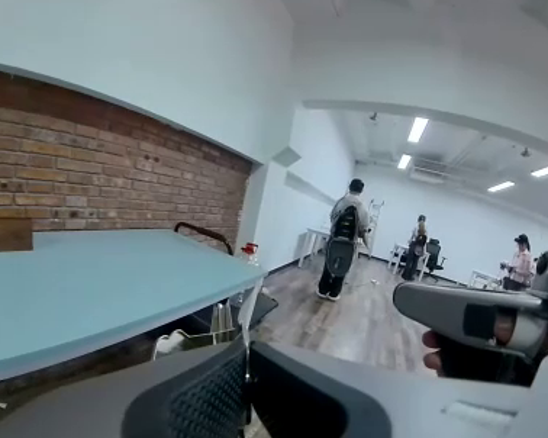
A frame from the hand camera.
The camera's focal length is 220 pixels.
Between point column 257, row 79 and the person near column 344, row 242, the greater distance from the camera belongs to the person near column 344, row 242.
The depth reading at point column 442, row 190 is 552 cm.
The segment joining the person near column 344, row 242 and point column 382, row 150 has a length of 440 cm.
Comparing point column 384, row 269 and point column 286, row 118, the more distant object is point column 384, row 269.
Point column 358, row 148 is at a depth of 597 cm.
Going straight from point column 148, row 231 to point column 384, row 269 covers 579 cm.
